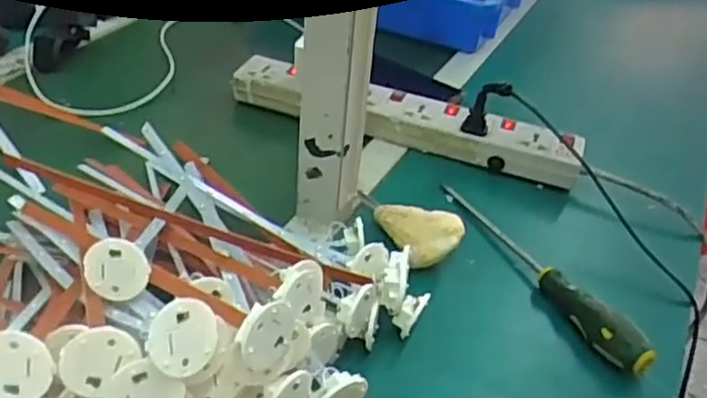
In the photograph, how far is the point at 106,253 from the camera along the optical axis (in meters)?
0.412

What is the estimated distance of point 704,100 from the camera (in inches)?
40.08

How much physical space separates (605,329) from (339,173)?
0.247 meters

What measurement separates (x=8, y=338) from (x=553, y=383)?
36.9 cm

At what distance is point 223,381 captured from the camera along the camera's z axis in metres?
0.394

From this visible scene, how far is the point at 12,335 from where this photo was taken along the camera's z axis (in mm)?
336

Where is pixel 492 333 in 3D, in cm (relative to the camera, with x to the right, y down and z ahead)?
(11.2, 10.8, 54.6)

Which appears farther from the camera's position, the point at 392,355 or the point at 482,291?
the point at 482,291

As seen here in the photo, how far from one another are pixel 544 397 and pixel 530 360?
0.115ft

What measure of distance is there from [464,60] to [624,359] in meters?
0.548

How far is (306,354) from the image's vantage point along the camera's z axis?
17.04 inches

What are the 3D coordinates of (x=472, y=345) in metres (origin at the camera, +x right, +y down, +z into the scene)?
(0.094, 0.115, 0.534)

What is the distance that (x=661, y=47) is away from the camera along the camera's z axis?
3.705ft

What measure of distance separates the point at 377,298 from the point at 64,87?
0.508 meters

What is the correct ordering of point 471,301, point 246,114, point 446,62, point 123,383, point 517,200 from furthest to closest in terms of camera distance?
1. point 446,62
2. point 246,114
3. point 517,200
4. point 471,301
5. point 123,383

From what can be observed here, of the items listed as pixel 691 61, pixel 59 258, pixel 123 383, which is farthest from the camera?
pixel 691 61

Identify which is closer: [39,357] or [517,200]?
[39,357]

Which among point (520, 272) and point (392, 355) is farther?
point (520, 272)

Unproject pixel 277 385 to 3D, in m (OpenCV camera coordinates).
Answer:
(-0.045, 0.110, 0.399)

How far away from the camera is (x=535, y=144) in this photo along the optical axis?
71.0 centimetres

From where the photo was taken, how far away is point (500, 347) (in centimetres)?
53.6

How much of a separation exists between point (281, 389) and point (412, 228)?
0.225 m

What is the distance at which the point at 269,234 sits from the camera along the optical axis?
1.795ft
